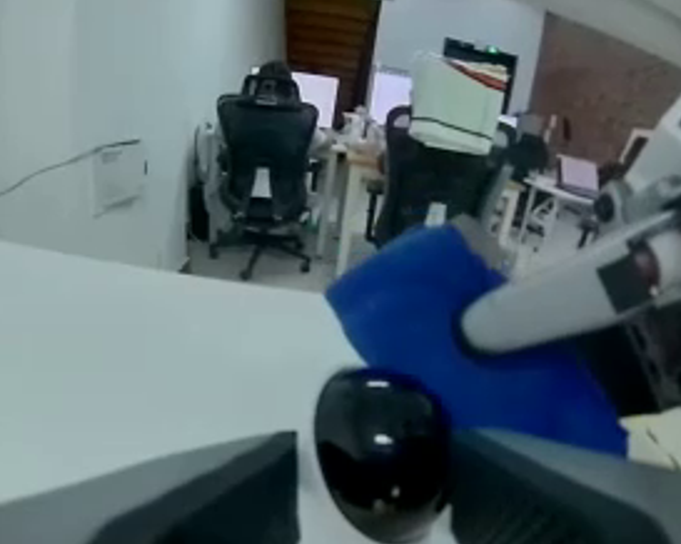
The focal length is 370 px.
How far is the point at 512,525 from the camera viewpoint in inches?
3.40

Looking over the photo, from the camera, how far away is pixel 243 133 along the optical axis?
1753 mm

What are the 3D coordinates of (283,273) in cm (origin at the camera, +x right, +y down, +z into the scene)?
(-33.7, 0.9, 220.0)

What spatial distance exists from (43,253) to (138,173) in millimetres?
957

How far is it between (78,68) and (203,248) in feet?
5.104

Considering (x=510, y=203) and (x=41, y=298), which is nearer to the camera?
(x=41, y=298)

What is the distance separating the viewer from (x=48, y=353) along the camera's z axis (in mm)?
258

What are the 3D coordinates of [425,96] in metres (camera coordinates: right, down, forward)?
(0.273, -0.569, 1.123)

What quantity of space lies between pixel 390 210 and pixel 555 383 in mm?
1390

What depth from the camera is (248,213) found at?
1941mm

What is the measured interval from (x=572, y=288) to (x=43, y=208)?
1.103 metres

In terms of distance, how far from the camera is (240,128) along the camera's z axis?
1.739 meters

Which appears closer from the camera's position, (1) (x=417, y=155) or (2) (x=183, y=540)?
(2) (x=183, y=540)

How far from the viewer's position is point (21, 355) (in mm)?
246

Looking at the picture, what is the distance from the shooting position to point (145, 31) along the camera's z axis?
1081mm

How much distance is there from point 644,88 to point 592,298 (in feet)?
19.257

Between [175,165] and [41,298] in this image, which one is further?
[175,165]

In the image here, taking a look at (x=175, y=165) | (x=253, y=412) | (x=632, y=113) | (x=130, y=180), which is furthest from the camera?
(x=632, y=113)

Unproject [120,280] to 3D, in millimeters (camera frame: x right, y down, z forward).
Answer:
(-240, 11, 381)

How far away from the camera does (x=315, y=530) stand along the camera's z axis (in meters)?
0.176

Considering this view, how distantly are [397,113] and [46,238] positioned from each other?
119.3cm

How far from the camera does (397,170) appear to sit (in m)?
1.391

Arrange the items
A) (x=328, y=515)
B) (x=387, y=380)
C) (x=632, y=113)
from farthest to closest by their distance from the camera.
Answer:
1. (x=632, y=113)
2. (x=328, y=515)
3. (x=387, y=380)
